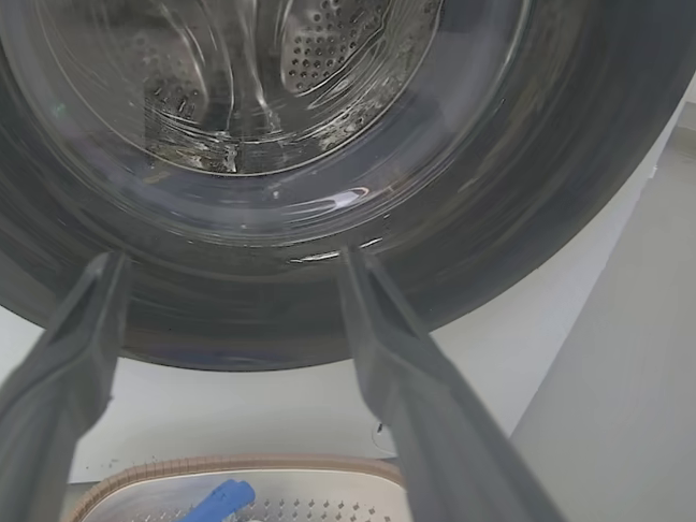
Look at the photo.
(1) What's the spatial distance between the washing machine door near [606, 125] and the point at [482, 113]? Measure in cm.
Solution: about 7.1 centimeters
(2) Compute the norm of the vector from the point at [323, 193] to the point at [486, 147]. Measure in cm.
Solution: about 11.5 centimeters
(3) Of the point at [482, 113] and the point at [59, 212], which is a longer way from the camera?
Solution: the point at [482, 113]
